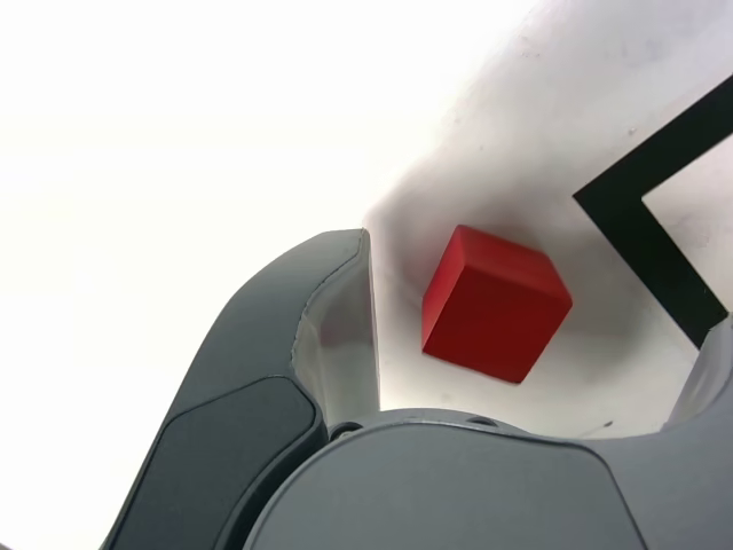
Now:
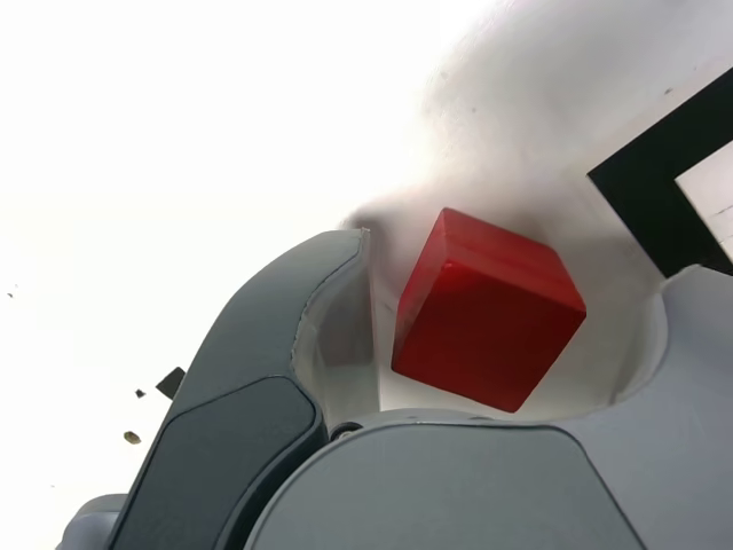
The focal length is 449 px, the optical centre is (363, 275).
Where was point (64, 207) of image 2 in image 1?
[144, 228]
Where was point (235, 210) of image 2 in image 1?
[287, 227]
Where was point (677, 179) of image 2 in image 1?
[643, 198]
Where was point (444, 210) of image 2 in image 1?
[459, 226]
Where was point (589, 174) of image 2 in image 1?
[574, 196]
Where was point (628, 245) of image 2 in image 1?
[606, 250]
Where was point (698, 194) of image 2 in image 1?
[659, 210]
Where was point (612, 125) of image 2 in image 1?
[590, 157]
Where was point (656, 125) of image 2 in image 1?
[624, 157]
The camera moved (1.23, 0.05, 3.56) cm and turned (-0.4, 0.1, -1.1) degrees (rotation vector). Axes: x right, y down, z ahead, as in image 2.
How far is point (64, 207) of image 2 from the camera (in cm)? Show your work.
In image 1: (144, 228)
Lens distortion: small
Without the rotation = (144, 228) rotated by (0.4, -0.1, 1.1) degrees = (144, 221)
Shift in x = 144 - 64 = 80 px
Pixels from centre = 144 - 363 = -219 px
Depth = (focal length · move right - pixels from centre · move ahead) / shift = (449 · 1.23 - (-219) · 3.56) / 80 = (552.27 - (-779.64)) / 80 = 1331.91 / 80 = 16.6 cm
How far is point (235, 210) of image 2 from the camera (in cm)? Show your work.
In image 1: (287, 227)
Lens distortion: small
Without the rotation = (287, 227) rotated by (0.4, -0.1, 1.1) degrees = (287, 222)
Shift in x = 287 - 235 = 52 px
Pixels from centre = 287 - 363 = -76 px
Depth = (focal length · move right - pixels from centre · move ahead) / shift = (449 · 1.23 - (-76) · 3.56) / 52 = (552.27 - (-270.56)) / 52 = 822.83 / 52 = 15.8 cm
